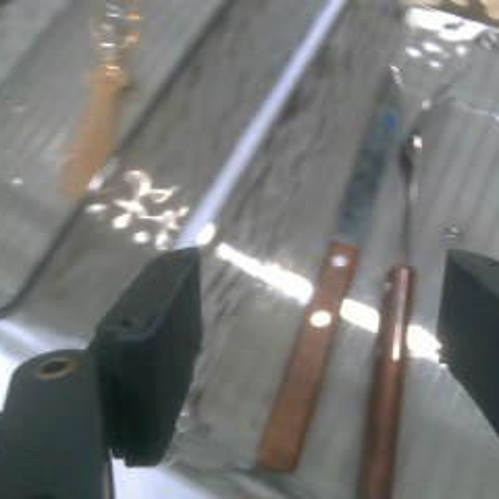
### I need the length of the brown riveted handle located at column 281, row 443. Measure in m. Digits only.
0.099

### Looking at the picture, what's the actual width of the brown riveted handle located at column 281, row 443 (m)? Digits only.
0.014

